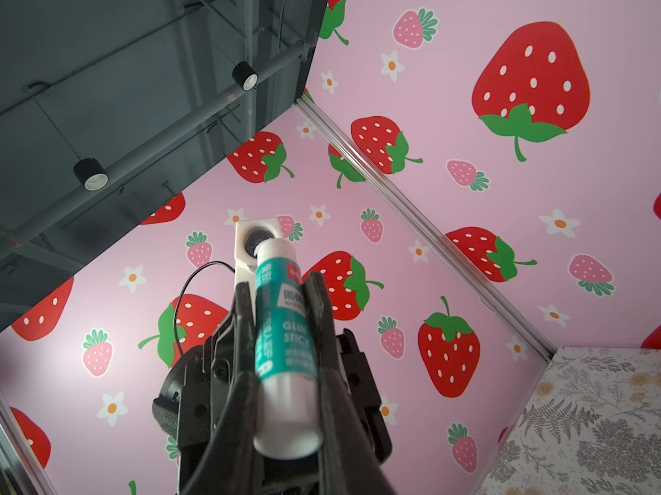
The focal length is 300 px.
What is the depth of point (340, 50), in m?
0.746
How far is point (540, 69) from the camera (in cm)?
46.3
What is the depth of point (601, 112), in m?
0.437
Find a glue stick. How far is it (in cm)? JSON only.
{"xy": [287, 428], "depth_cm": 8.0}
